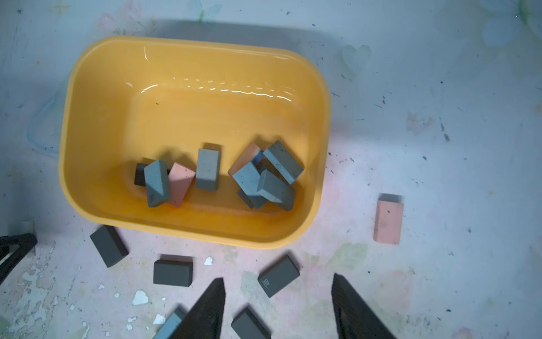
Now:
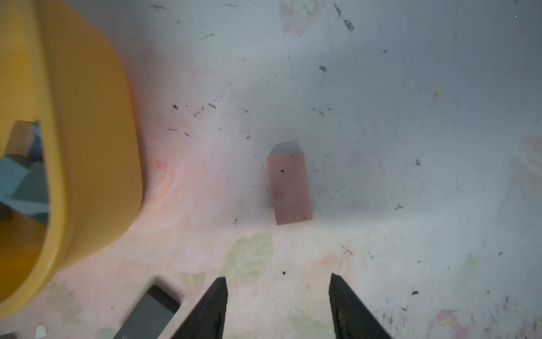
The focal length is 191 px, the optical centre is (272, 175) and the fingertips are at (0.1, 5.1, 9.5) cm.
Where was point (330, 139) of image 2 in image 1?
[418, 200]
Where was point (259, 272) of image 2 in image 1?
[353, 266]
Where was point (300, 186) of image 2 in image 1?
[397, 223]
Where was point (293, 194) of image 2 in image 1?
[391, 227]
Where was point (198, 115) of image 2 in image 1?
[342, 162]
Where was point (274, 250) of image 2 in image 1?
[366, 256]
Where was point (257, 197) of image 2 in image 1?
[365, 221]
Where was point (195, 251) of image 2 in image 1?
[318, 242]
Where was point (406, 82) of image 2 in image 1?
[474, 180]
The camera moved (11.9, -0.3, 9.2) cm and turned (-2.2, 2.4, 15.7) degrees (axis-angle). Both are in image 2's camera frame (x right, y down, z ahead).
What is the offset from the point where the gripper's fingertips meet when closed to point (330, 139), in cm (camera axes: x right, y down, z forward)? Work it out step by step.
Same point in image 1: (418, 200)
Lens distortion: small
Without the rotation = (418, 200) rotated by (2.2, -2.4, -15.7) degrees = (406, 154)
Disparity in x = 406 - 330 = 76 px
Pixels from centre = 406 - 272 = 134 px
Depth = (focal length * move right - pixels from centre * move ahead) / disparity = (191 * 11.9 - 134 * 9.2) / 76 = (2272.9 - 1232.8) / 76 = 1040.1 / 76 = 13.7 cm
Right of the camera ≈ 4.1 cm
Down from the camera ≈ -2.4 cm
Offset = (right, down, depth) - fingertips = (4.1, -2.4, 13.7) - (0.1, 5.1, 9.5) = (4.0, -7.5, 4.2) cm
Would closing now pinch that exact spot? no
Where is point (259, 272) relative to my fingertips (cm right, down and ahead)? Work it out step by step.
Same point in image 1: (353, 266)
Lens distortion: small
Without the rotation = (353, 266) rotated by (2.2, -2.4, -15.7) degrees = (362, 232)
Disparity in x = 362 - 259 = 103 px
Pixels from centre = 362 - 272 = 90 px
Depth = (focal length * move right - pixels from centre * move ahead) / disparity = (191 * 11.9 - 90 * 9.2) / 103 = (2272.9 - 828) / 103 = 1444.9 / 103 = 14.0 cm
Right of the camera ≈ -1.0 cm
Down from the camera ≈ 6.6 cm
Offset = (right, down, depth) - fingertips = (-1.0, 6.6, 14.0) - (0.1, 5.1, 9.5) = (-1.1, 1.5, 4.5) cm
Would closing now pinch that exact spot? no
